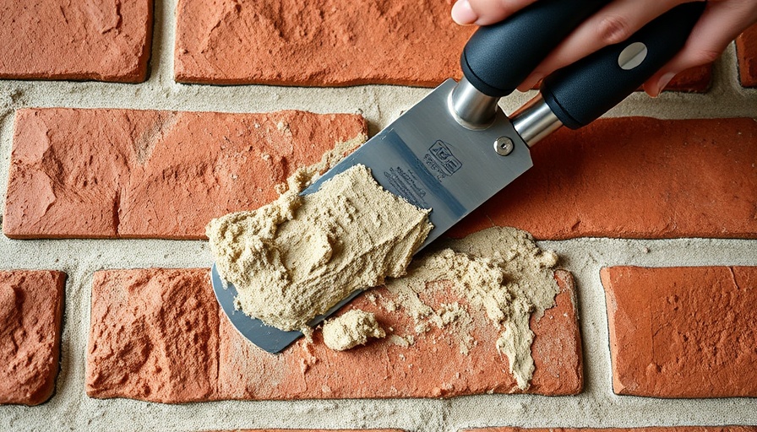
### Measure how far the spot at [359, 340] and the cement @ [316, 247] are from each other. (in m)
0.044 m

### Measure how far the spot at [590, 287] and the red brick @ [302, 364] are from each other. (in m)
0.133 m

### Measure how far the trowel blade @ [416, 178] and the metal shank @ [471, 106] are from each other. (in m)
0.038 m

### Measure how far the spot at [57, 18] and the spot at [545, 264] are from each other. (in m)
0.242 m

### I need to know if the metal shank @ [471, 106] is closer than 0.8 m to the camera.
yes

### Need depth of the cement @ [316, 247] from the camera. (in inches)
14.6 in

